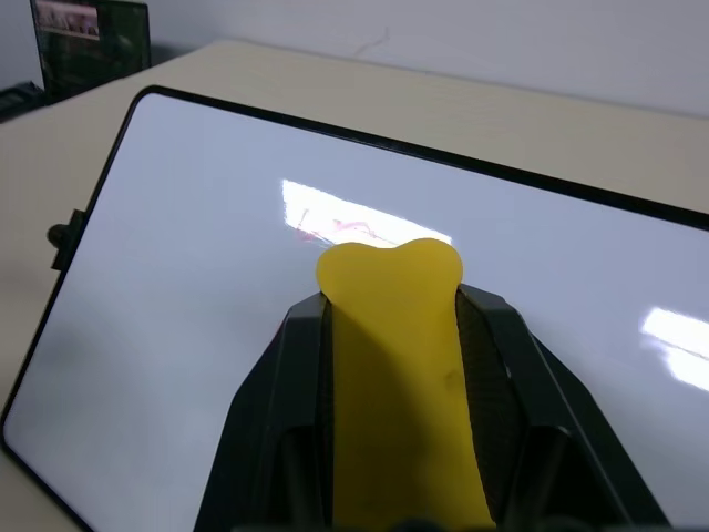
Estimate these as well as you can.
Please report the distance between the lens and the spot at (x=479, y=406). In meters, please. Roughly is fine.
Its depth is about 0.08 m.
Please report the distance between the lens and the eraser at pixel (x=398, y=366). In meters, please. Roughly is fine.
Its depth is about 0.09 m.
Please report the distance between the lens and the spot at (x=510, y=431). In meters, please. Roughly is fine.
Its depth is about 0.07 m.
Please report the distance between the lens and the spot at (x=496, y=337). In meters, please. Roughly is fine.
Its depth is about 0.07 m.
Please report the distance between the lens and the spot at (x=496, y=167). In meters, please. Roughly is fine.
Its depth is about 0.15 m.
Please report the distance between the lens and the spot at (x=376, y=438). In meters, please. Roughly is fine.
Its depth is about 0.09 m.
